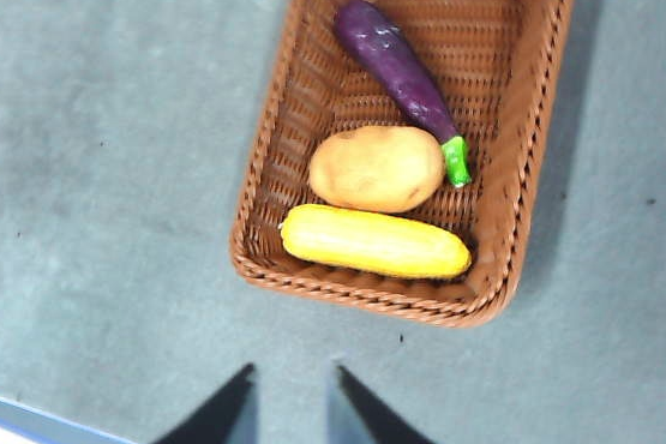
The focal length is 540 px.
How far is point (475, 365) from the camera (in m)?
0.371
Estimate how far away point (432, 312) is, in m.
0.323
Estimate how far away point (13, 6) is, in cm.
60.4
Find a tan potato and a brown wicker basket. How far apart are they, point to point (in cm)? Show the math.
Tan potato: pixel (372, 168), depth: about 34.9 cm
Brown wicker basket: pixel (490, 40), depth: about 40.5 cm
Offset in the image plane: about 14.2 cm
Depth offset = 40.5 - 34.9 = 5.6 cm
Total distance = sqrt(offset in the image plane^2 + depth offset^2) = sqrt(14.2^2 + 5.6^2) = 15.3 cm
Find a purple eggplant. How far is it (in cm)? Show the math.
Location: (365, 31)
Edge pixels: (396, 101), (430, 75)
Size in pixels = sqrt((430 - 396)^2 + (101 - 75)^2) = 43 px
Real size: about 2.9 cm
Depth = focal length * real size / size in pixels = 540 * 2.9 / 43 = 36.4 cm
